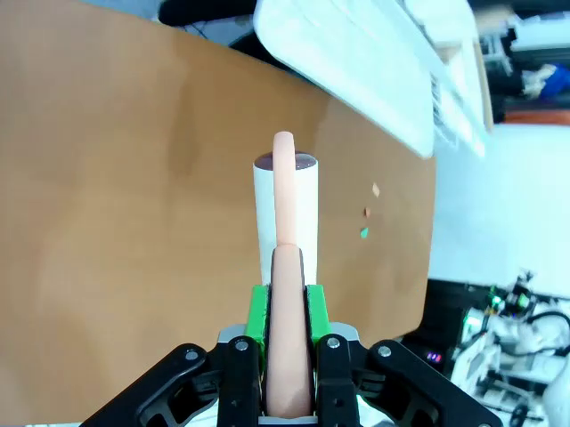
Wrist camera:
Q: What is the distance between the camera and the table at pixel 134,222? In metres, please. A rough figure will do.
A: The camera is 0.40 m from the table at pixel 134,222.
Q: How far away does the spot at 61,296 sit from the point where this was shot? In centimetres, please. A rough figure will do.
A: Estimated at 34 cm.
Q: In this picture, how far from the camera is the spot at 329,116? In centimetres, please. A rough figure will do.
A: Roughly 64 cm.
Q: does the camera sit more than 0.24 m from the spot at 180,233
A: yes
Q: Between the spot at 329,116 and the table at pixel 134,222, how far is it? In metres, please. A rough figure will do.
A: The distance is about 0.44 m.
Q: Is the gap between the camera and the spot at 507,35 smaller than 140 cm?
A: no
